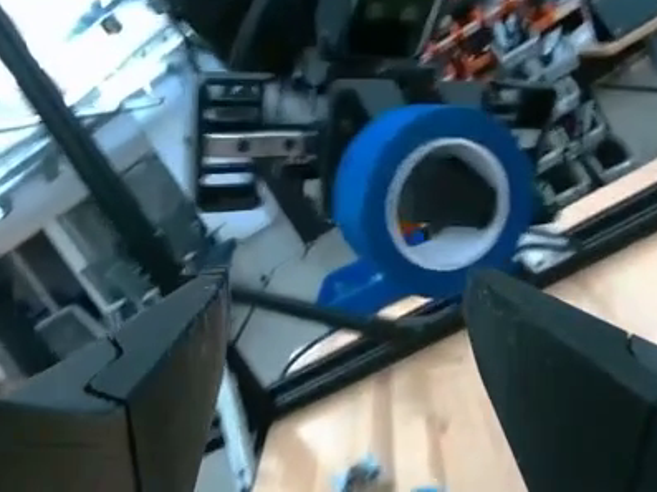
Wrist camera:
What direction, left or right, puts the gripper in line with the blue tape roll @ (421, 130)?
Options: left | right
Answer:
right
Vertical misalignment, gripper frame, to the blue tape roll @ (421, 130): how much and which way? Use mm.
Answer:
18 mm up
How far does the hand need to go straight ahead to be even with the blue tape roll @ (421, 130)?
Options: 63 mm | 133 mm | 30 mm | 14 mm
Answer:
63 mm
